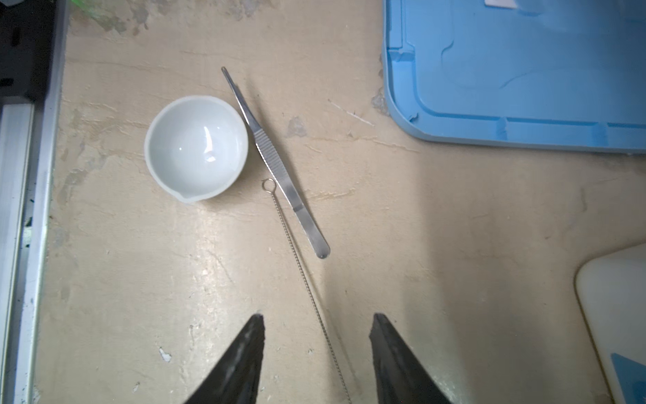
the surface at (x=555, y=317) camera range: 165 millimeters.
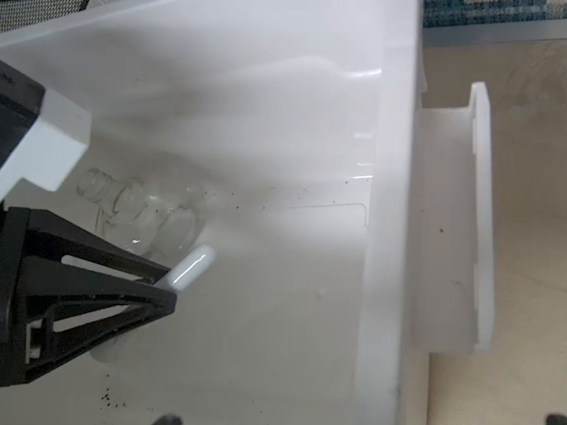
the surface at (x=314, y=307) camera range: 317 millimeters.
